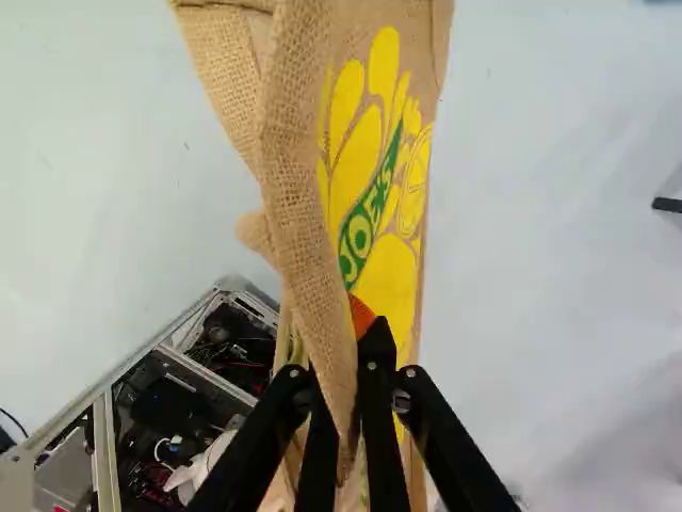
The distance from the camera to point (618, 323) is 28.1 in.
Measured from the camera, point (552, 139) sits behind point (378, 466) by 18.6 in.
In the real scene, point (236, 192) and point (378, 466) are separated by 27.5 in, point to point.
